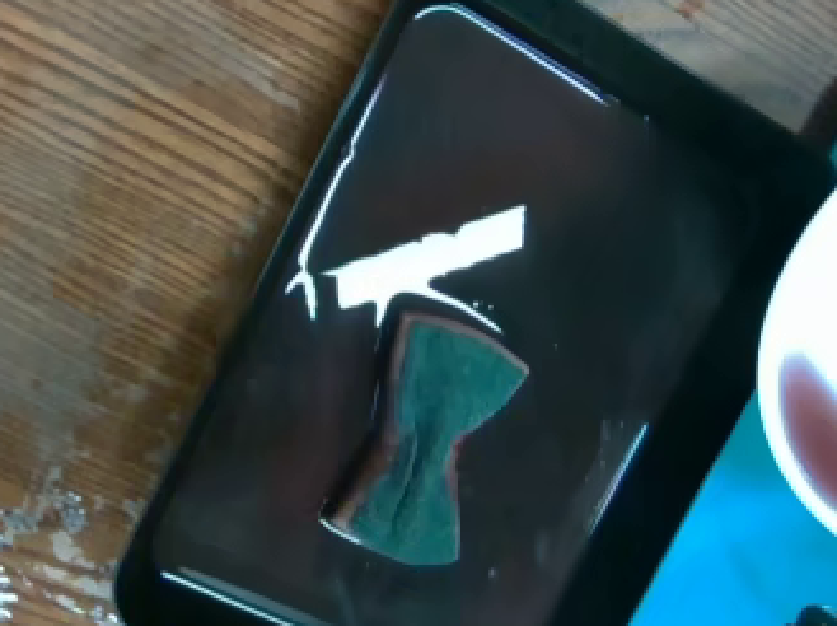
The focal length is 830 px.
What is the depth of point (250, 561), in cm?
33.4
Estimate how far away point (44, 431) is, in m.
0.316
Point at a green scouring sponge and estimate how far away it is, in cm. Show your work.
Location: (456, 375)
Edges: (383, 553), (470, 330)
Size in pixels = √((470 - 383)² + (553 - 330)²) = 239 px
Physical size ≈ 9.4 cm
Depth = focal length · physical size / size in pixels = 830 · 9.4 / 239 = 32.6 cm
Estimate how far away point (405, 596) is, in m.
0.346
